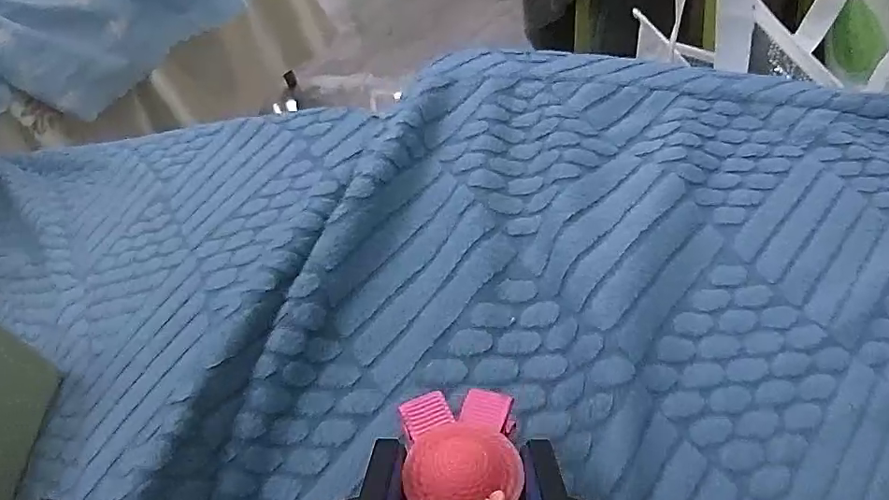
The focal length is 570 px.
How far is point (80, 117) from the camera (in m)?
0.440
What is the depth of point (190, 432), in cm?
16.0
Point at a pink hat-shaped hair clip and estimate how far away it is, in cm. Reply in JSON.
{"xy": [461, 476], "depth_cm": 10.9}
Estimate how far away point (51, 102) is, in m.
0.402
